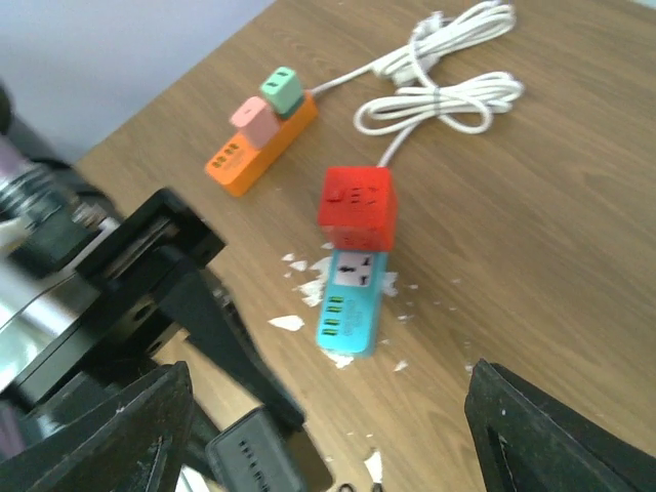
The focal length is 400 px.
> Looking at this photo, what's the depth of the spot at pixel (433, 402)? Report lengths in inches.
13.9in
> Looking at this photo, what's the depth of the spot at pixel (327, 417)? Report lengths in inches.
14.6in
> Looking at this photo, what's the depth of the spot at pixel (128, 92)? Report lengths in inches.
25.3in
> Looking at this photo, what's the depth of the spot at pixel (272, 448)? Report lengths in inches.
5.6in
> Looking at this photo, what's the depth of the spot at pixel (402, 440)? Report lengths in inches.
13.7in
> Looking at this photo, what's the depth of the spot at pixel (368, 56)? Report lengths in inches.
21.4in
